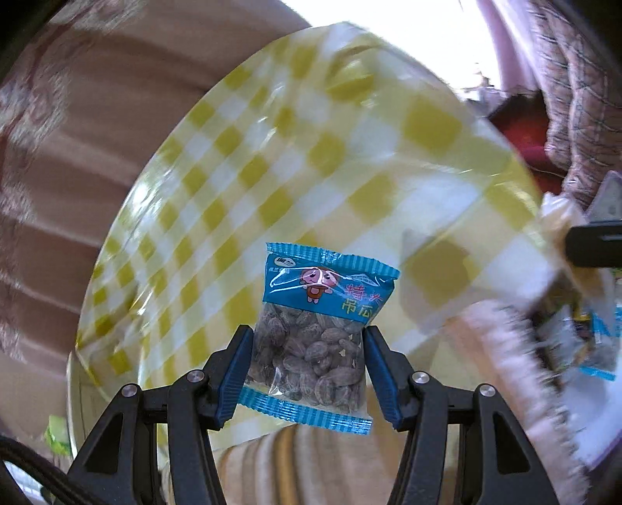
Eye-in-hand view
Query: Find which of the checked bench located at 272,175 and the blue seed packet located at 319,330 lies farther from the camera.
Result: The checked bench is further.
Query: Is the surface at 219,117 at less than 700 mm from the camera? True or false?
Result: true
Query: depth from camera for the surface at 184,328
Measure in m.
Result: I'd estimate 0.371 m.
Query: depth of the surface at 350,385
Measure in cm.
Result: That's 9.7 cm.
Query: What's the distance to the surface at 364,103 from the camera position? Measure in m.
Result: Approximately 0.223 m.
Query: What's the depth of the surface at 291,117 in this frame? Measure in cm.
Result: The camera is 31.7 cm from the surface at 291,117.
